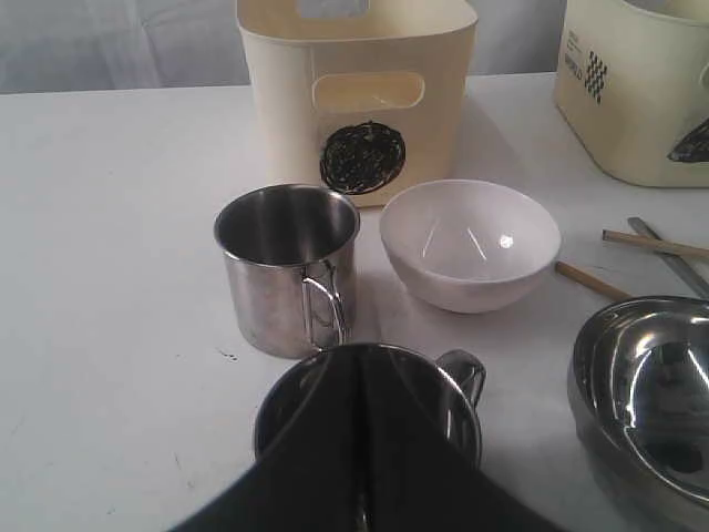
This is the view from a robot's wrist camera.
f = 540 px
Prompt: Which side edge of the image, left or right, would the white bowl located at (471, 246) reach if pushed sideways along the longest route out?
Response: left

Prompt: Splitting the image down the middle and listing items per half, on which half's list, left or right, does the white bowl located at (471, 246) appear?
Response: right

